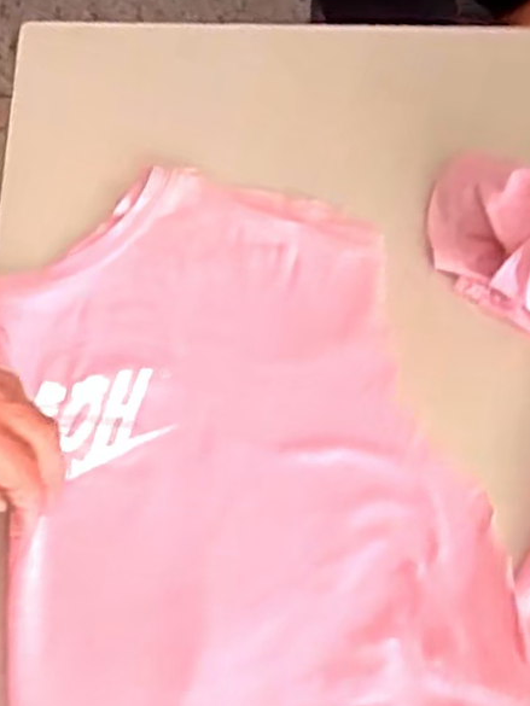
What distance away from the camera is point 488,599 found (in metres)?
0.427

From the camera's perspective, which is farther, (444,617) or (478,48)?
(478,48)

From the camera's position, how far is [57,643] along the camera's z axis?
421mm

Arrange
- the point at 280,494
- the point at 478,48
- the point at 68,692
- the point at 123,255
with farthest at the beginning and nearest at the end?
the point at 478,48 → the point at 123,255 → the point at 280,494 → the point at 68,692

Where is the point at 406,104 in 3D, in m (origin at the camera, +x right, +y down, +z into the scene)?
(0.098, -0.171, 0.586)

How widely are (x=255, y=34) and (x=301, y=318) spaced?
0.219m

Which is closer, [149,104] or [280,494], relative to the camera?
[280,494]

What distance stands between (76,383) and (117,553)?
0.105 meters

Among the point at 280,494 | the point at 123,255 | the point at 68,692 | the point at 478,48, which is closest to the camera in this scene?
the point at 68,692

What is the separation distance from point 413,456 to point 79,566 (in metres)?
0.200

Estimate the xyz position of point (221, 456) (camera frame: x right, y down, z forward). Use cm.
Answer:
(-2.5, 6.1, 46.7)

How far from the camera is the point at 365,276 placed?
519 mm

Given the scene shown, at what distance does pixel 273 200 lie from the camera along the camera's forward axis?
1.759 ft

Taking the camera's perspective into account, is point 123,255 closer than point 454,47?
Yes

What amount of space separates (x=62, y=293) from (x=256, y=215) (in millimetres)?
133

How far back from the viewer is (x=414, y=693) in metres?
0.408

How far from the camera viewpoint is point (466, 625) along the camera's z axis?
0.422 metres

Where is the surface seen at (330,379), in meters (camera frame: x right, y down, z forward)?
(0.039, 0.017, 0.486)

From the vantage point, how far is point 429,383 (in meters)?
0.486

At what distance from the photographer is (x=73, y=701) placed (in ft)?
1.336

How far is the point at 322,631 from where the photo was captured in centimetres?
42.7

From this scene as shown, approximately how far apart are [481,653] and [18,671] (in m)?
0.245

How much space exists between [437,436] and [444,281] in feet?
0.346
